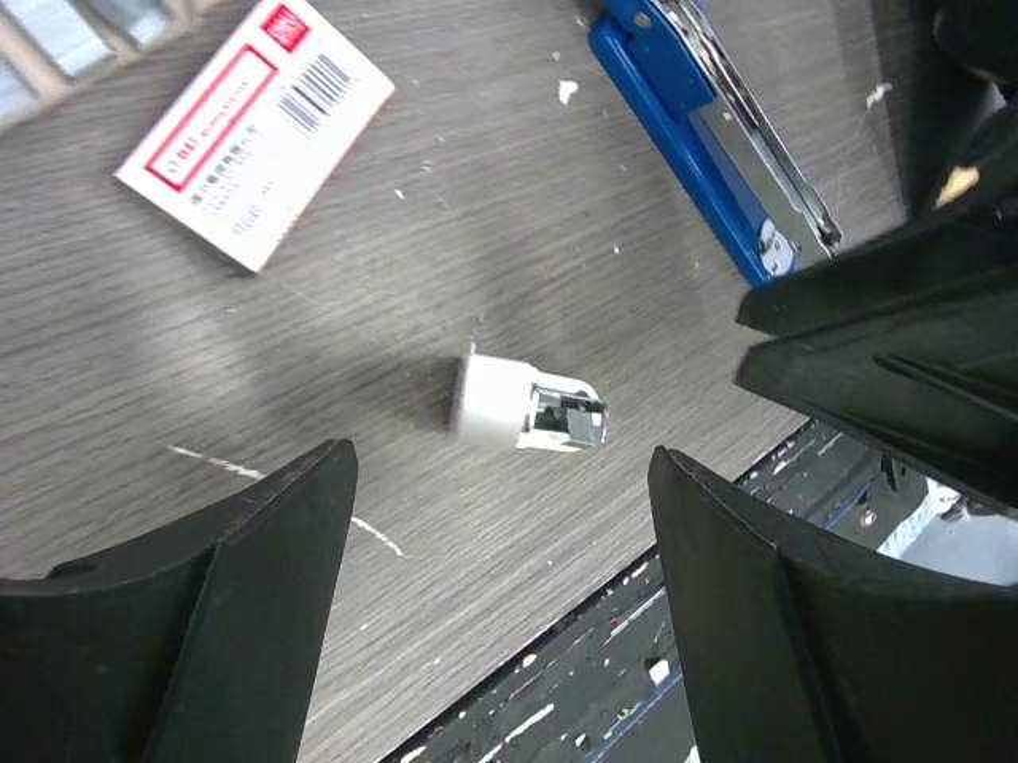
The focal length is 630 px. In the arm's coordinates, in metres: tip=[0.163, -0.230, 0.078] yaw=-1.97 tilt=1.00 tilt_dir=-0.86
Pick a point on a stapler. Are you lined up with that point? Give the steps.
Stapler: at (659, 48)
Spot straight below the gripper: (389, 430)
Error right in the picture ≈ 0.095 m
Error up in the picture ≈ 0.139 m
Picture right, in the arm's axes = (cos(yaw), sin(yaw)) = (cos(-1.97), sin(-1.97)) = (-0.389, -0.921)
Picture up, in the arm's axes = (-sin(yaw), cos(yaw)) = (0.921, -0.389)
Move = error right × picture right + error up × picture up = 0.095 × (-0.389, -0.921) + 0.139 × (0.921, -0.389) = (0.091, -0.142) m
New position = tip + move = (0.163, -0.230) + (0.091, -0.142) = (0.254, -0.372) m
Distance to move = √(0.091² + (-0.142)²) = 0.169 m
Lined up (within 0.02 m)? 0.169 ≥ 0.02, so no
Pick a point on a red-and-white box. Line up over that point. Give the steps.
Red-and-white box: at (263, 126)
Spot straight below the gripper: (389, 430)
Error right in the picture ≈ -0.044 m
Error up in the picture ≈ 0.083 m
Picture right, in the arm's axes = (cos(yaw), sin(yaw)) = (cos(-1.97), sin(-1.97)) = (-0.389, -0.921)
Picture up, in the arm's axes = (-sin(yaw), cos(yaw)) = (0.921, -0.389)
Move = error right × picture right + error up × picture up = -0.044 × (-0.389, -0.921) + 0.083 × (0.921, -0.389) = (0.094, 0.008) m
New position = tip + move = (0.163, -0.230) + (0.094, 0.008) = (0.257, -0.222) m
Distance to move = √(0.094² + 0.008²) = 0.094 m
Lined up before moving (within 0.02 m)? 0.094 ≥ 0.02, so no
